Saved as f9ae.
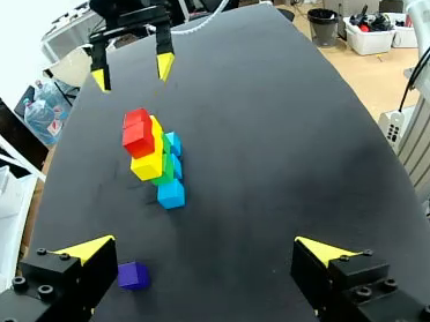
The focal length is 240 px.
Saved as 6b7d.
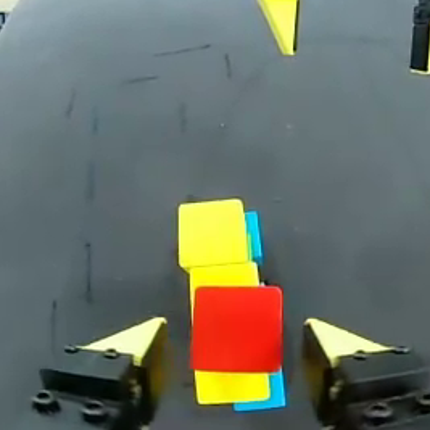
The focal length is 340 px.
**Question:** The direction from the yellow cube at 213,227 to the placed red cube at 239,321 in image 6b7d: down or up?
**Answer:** down

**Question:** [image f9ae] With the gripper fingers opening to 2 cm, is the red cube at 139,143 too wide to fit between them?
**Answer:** yes

